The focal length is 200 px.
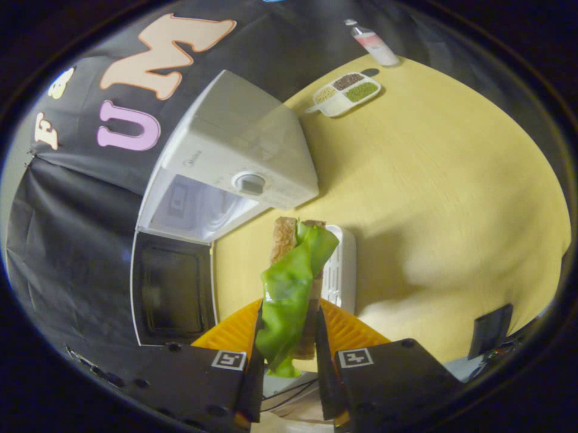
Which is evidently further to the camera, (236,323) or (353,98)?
(353,98)

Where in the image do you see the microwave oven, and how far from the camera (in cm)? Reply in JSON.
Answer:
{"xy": [229, 174], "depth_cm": 23.4}

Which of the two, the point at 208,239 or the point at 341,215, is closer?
the point at 341,215

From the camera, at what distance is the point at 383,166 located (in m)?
0.26

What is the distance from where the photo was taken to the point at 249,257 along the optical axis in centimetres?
42.1

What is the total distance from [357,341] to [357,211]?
0.22 meters

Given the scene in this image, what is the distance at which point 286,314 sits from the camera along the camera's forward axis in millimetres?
91

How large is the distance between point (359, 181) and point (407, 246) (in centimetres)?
13.3

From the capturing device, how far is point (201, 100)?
17.7cm

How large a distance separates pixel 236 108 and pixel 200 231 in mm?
414

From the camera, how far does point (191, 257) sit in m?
0.49

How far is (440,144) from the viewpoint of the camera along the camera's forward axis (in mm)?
192

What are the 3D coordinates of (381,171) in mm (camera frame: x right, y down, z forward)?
(138, -77, 256)

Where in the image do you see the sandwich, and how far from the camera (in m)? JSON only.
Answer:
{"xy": [293, 282], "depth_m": 0.099}

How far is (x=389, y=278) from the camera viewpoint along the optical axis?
0.683 ft

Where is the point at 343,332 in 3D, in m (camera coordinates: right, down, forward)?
(0.030, 0.071, 0.083)

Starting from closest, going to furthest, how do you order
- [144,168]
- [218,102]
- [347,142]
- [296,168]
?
1. [218,102]
2. [296,168]
3. [347,142]
4. [144,168]

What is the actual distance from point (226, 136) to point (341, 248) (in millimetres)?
194

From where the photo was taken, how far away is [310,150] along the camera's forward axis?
14.66 inches
